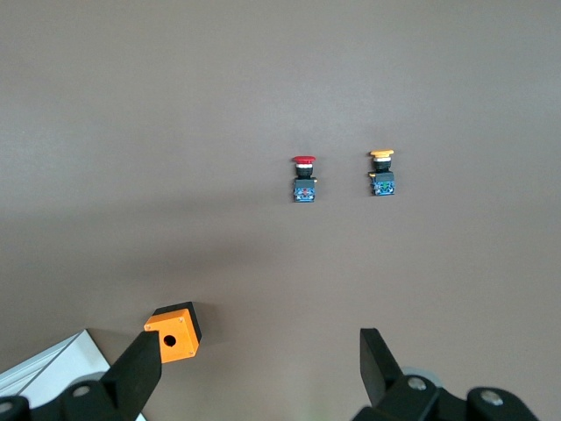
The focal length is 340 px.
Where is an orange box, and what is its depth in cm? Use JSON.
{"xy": [176, 324], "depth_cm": 57.9}
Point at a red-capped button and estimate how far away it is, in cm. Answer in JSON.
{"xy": [301, 160], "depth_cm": 57.3}
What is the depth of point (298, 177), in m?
0.59
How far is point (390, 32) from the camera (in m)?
0.56
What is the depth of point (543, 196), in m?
0.62
